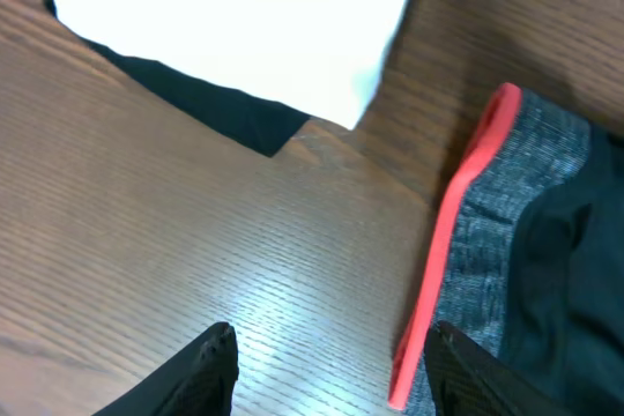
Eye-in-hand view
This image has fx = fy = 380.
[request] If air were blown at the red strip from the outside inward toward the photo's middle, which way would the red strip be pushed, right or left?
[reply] left
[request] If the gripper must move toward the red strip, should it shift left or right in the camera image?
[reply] right
